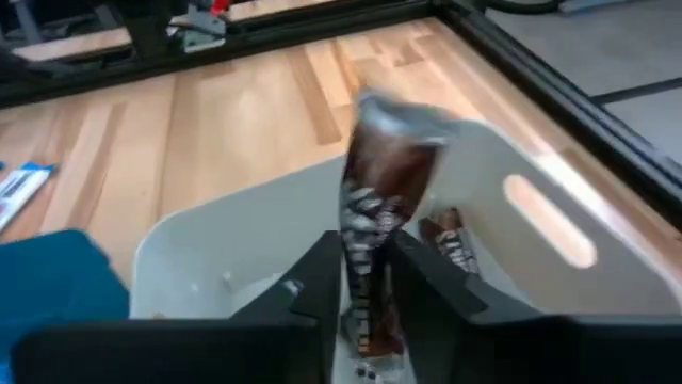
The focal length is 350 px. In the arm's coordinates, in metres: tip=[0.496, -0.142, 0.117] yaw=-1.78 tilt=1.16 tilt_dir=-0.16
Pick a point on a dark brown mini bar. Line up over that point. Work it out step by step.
Dark brown mini bar: at (375, 228)
Going straight down, the gripper lands at: (372, 248)
Error right in the image ≈ 0.001 m
Error up in the image ≈ -0.005 m, after correcting for the viewing angle (in raw pixels, the point is above the landing spot)
Image right, in the arm's axes = (cos(yaw), sin(yaw)) = (cos(-1.78), sin(-1.78)) = (-0.208, -0.978)
Image up, in the arm's axes = (-sin(yaw), cos(yaw)) = (0.978, -0.208)
Move = error right × image right + error up × image up = 0.001 × (-0.208, -0.978) + (-0.005) × (0.978, -0.208) = (-0.005, 0.000) m
New position = tip + move = (0.496, -0.142) + (-0.005, 0.000) = (0.491, -0.142) m
Length of the move = √((-0.005)² + 0.000²) = 0.005 m
Lined up already (within 0.02 m)? 0.005 < 0.02, so yes
